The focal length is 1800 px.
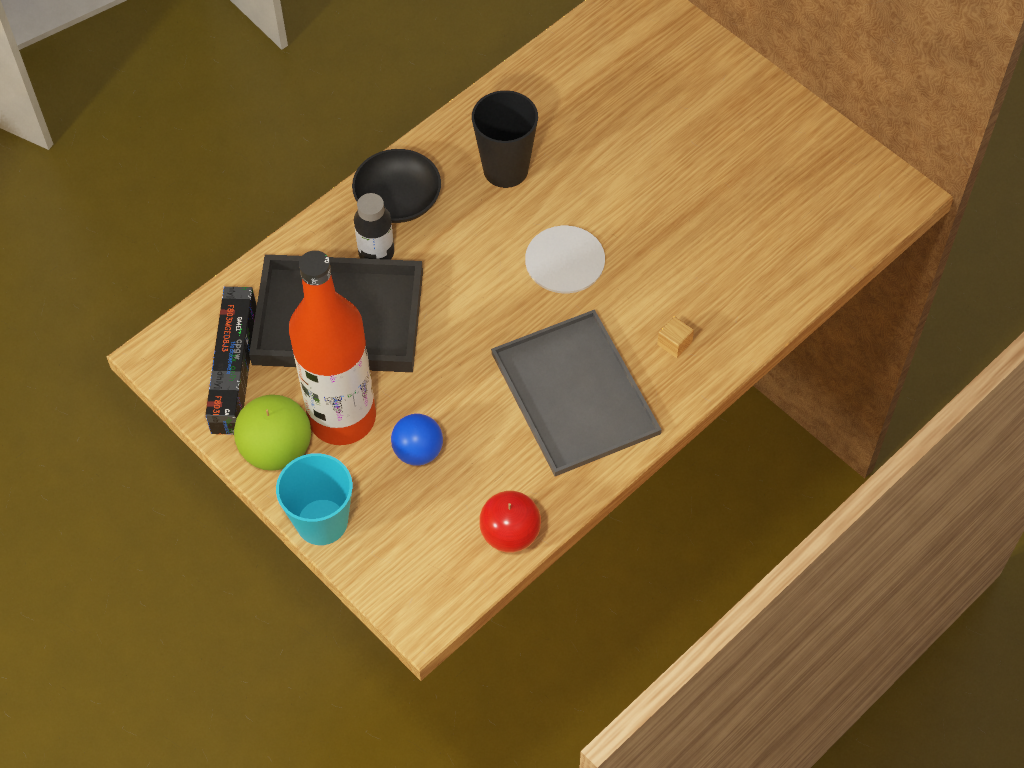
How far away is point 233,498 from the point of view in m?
2.76

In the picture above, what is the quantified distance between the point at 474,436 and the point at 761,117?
56.6 cm

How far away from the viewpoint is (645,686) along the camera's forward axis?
2.60 meters

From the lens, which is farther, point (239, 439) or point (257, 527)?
point (257, 527)

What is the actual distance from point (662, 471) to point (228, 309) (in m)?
0.95

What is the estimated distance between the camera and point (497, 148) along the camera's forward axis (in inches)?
82.21

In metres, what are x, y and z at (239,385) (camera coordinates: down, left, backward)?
(0.002, 0.300, -1.984)

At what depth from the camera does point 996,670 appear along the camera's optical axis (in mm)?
2609

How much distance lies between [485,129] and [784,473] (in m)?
0.89

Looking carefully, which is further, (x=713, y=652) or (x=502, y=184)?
(x=502, y=184)

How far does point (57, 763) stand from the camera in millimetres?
2550

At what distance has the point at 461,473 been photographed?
6.473 ft

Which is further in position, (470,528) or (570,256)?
(570,256)

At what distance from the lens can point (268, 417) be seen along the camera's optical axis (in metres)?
1.92

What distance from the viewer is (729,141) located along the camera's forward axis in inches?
86.67

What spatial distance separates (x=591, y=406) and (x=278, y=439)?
13.83 inches

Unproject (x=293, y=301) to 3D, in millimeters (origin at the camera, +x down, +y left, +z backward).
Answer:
(-95, 253, -2085)

